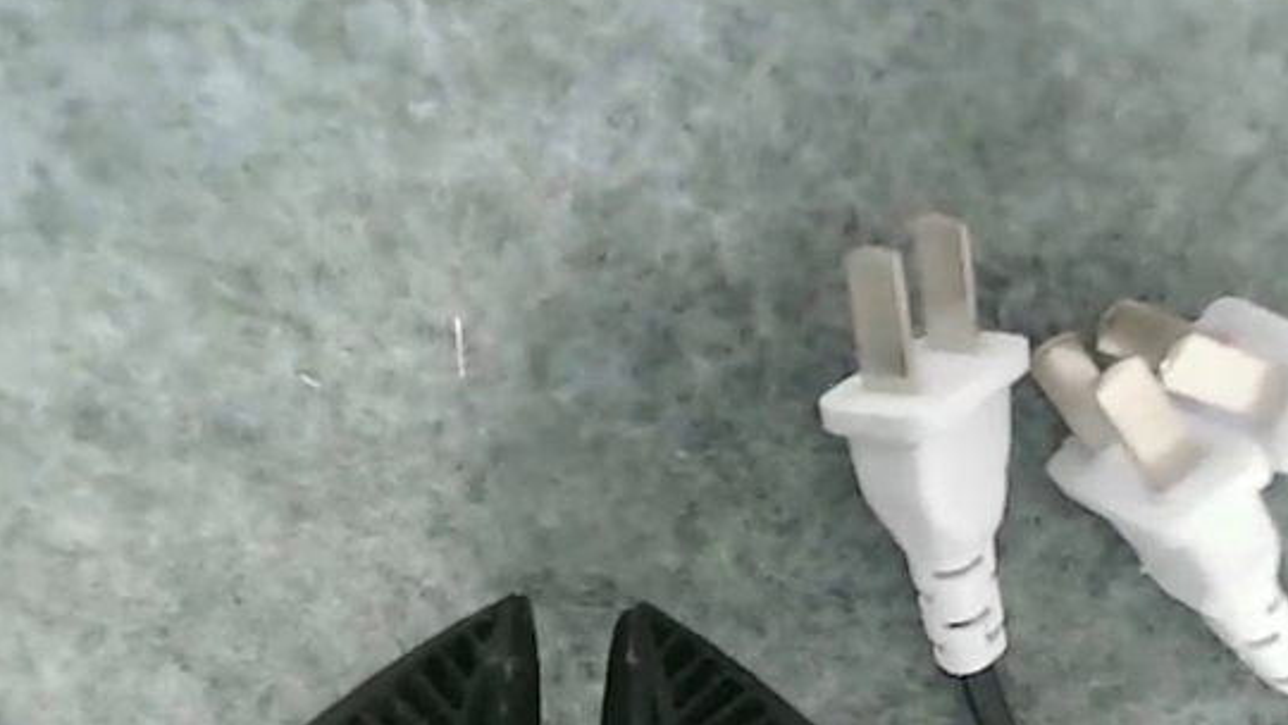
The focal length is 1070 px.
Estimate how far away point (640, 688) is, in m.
0.112
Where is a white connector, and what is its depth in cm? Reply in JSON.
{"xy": [924, 413], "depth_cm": 11.3}
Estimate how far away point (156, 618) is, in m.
0.131
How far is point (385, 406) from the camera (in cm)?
12.9
